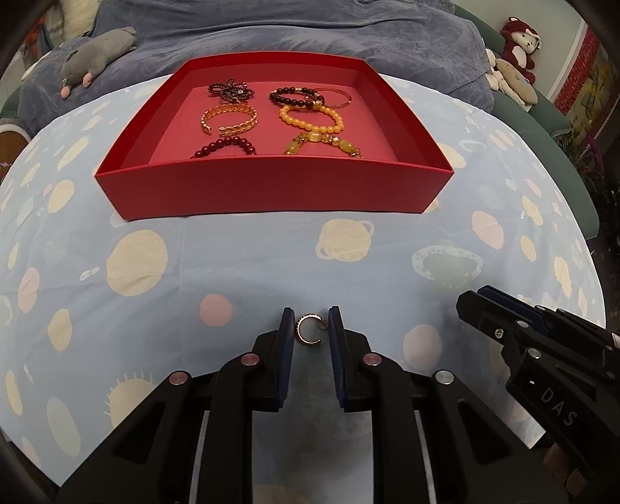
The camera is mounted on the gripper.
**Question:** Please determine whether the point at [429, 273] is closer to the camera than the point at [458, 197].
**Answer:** yes

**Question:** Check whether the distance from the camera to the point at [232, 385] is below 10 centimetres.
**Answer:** yes

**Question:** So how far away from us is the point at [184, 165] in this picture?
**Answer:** about 11.1 centimetres

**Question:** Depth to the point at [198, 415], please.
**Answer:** about 6.3 centimetres

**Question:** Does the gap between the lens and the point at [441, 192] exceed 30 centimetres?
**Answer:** no

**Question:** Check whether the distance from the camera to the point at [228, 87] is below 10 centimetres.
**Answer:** no

